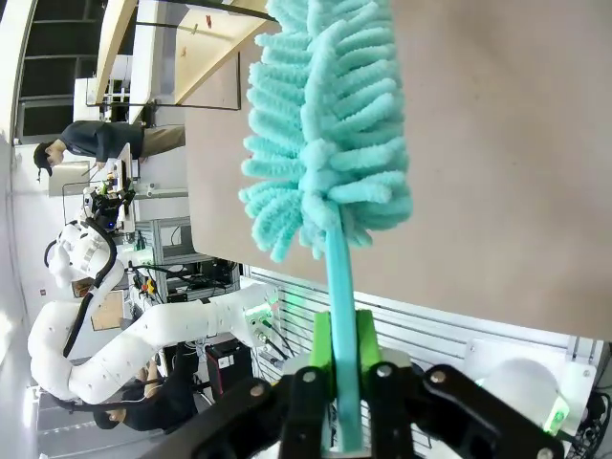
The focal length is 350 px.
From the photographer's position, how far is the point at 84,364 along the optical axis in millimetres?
727

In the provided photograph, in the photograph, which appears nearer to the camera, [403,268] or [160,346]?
[403,268]

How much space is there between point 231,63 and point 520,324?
854 mm

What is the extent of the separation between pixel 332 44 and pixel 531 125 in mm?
287

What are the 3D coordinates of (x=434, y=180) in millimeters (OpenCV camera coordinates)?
(171, -73, 412)

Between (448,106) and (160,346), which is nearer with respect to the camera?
(448,106)

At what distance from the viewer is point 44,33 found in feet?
14.57

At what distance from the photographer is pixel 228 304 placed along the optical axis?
3.161 ft

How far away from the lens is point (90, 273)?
37.12 inches

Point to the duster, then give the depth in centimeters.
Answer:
(325, 123), 13.4 centimeters

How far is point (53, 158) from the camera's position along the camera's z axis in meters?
2.13

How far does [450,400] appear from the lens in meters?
0.09

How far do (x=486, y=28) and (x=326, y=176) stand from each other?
0.35m

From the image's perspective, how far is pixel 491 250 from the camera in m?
0.36

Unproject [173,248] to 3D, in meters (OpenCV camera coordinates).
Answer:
(-0.992, 0.075, 2.639)

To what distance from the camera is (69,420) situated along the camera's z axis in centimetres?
373.3

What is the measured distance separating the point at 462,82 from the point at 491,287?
24.5 centimetres

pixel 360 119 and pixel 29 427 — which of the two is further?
pixel 29 427
